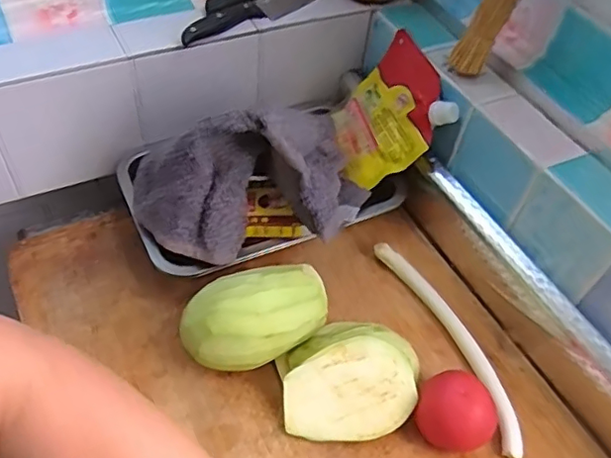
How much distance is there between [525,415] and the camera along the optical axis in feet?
1.769

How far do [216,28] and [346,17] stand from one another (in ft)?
0.530

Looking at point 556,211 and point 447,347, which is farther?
point 447,347

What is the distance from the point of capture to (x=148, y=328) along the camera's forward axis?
566mm

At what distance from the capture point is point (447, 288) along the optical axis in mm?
630

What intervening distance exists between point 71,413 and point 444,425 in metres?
0.316

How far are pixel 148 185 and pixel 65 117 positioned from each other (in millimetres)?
118

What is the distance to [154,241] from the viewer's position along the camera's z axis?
575 mm

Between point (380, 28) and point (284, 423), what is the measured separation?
1.519 ft

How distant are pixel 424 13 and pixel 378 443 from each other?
0.491 metres

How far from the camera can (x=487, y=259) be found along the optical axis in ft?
1.942

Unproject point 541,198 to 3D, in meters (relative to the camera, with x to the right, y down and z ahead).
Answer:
(0.217, -0.028, 0.539)

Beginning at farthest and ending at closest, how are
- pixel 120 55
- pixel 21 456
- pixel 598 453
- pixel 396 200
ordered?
pixel 396 200
pixel 120 55
pixel 598 453
pixel 21 456

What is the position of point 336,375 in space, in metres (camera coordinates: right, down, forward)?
(0.027, 0.130, 0.509)

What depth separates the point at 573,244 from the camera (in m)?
0.524

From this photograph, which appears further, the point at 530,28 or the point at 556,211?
the point at 530,28

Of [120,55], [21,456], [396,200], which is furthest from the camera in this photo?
[396,200]

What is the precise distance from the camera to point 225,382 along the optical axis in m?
0.543

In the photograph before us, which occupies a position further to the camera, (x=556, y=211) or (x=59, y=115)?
(x=59, y=115)

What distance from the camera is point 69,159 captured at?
639mm

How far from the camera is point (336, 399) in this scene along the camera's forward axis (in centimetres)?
50.9

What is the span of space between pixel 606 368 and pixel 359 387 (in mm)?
212

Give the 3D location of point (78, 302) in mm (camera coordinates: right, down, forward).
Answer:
(-234, 75, 583)
